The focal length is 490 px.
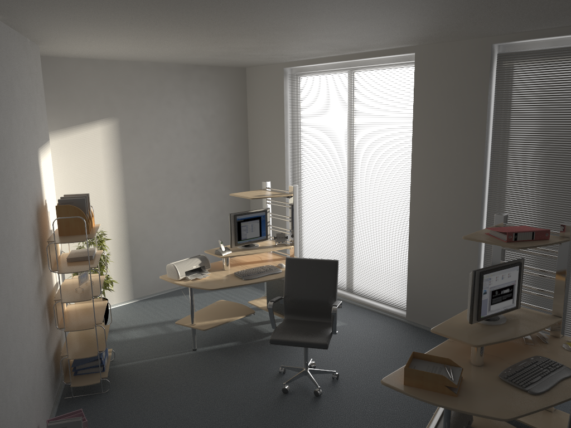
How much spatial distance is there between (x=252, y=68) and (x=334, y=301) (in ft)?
12.9

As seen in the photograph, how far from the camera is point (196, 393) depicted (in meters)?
4.26

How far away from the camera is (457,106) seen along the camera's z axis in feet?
15.7

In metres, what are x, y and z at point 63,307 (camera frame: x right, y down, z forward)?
(-1.98, 0.83, 4.41)

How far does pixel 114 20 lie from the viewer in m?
3.37

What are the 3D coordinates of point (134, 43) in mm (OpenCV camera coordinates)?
(-1364, -1539, 4454)

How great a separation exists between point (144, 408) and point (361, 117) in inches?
153

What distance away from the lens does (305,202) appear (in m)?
6.64

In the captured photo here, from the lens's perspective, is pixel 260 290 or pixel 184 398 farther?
pixel 260 290

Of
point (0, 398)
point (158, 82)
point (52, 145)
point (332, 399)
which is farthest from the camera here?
point (158, 82)

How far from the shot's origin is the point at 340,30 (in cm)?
395

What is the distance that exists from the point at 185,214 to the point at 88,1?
162 inches

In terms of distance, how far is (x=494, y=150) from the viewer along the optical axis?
15.2 feet

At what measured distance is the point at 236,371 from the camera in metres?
4.61

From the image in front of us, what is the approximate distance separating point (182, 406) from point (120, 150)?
324cm

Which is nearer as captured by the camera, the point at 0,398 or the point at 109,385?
the point at 0,398

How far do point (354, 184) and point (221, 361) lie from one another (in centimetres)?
269

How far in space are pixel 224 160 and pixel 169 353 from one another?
3006 millimetres

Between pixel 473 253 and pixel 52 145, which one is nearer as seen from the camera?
pixel 473 253

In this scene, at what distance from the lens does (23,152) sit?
3689 millimetres

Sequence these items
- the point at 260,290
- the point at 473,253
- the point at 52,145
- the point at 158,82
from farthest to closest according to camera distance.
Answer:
the point at 260,290 > the point at 158,82 > the point at 52,145 > the point at 473,253

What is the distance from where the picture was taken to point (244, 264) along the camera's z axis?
213 inches

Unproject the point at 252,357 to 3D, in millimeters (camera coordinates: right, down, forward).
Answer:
(-321, 1412, 4863)
